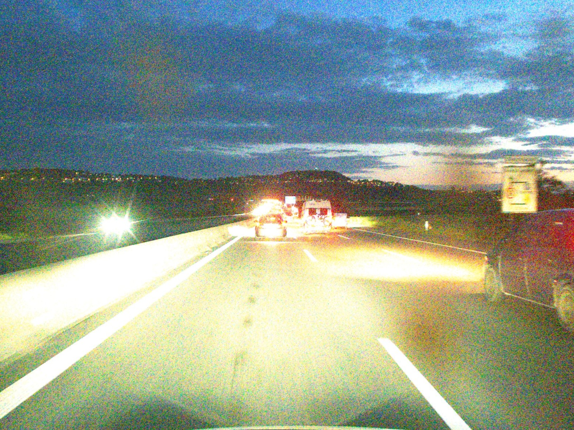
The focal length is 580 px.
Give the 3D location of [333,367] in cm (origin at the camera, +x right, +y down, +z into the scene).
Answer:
(46, 146, 583)

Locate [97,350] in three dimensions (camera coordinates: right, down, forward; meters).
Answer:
(-2.07, 1.42, 6.30)

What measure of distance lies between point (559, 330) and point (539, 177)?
1402 inches

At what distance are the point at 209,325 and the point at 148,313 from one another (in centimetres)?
147

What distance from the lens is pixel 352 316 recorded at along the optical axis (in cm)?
863

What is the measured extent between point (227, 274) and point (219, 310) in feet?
17.5

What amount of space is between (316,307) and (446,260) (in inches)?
426

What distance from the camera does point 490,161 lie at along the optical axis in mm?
35730

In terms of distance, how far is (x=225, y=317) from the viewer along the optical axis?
851 cm

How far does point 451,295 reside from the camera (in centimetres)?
1094

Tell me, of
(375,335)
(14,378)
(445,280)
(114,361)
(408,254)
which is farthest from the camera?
(408,254)

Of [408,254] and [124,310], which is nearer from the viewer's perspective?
[124,310]

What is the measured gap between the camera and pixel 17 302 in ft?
21.6

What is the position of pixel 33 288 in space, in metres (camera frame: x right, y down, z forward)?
(-3.12, 0.86, 7.07)

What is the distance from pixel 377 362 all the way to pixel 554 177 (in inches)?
1379

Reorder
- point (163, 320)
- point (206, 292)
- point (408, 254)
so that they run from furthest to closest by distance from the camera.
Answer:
point (408, 254) > point (206, 292) > point (163, 320)

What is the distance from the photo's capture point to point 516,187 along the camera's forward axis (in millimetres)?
35417

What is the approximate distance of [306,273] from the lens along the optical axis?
48.2ft

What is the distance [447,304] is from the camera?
9946 millimetres

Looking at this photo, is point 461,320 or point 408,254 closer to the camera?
point 461,320

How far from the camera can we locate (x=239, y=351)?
255 inches

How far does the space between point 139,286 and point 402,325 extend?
5901 millimetres

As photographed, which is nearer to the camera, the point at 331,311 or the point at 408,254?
the point at 331,311
